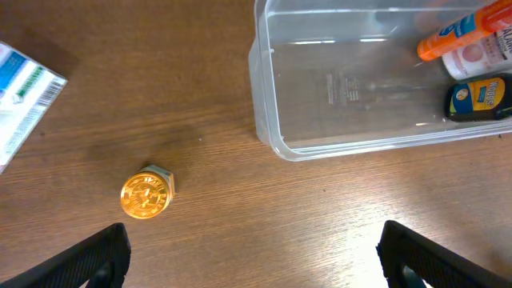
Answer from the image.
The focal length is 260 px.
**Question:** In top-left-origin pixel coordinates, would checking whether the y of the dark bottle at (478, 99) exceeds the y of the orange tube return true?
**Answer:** yes

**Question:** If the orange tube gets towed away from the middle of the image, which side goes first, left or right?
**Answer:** right

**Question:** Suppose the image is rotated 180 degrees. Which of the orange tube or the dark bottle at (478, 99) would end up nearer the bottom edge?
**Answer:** the orange tube

